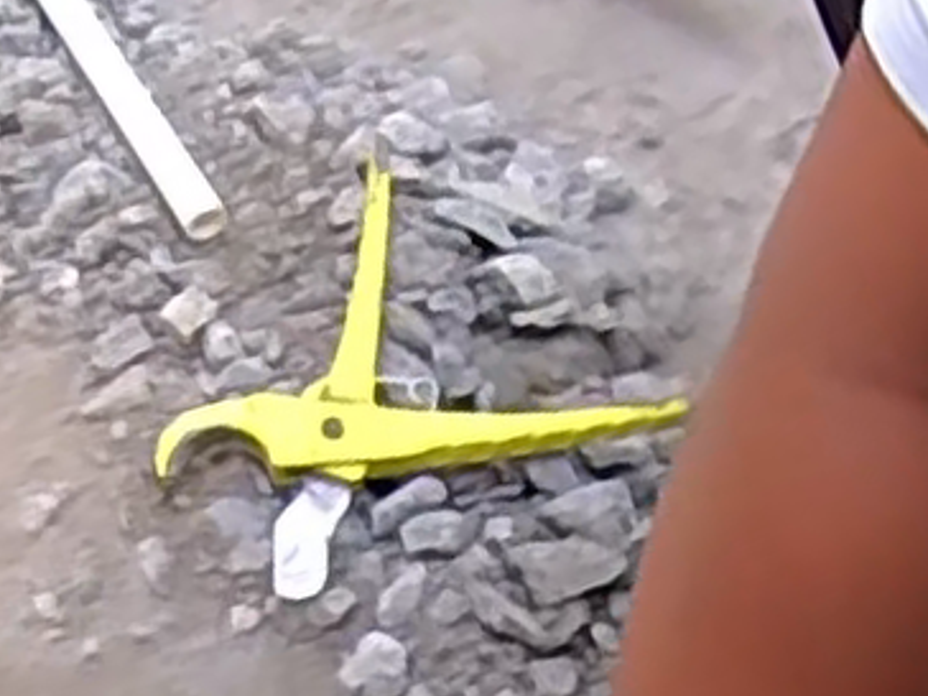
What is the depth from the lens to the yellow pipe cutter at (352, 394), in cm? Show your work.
Edges: (176, 417), (686, 417)
Actual size across the view: about 20.1 cm
Apparent size = 686 - 176 = 510 px
Focal length: about 1660 px
Depth = focal length * actual size / apparent size = 1660 * 20.1 / 510 = 65.4 cm
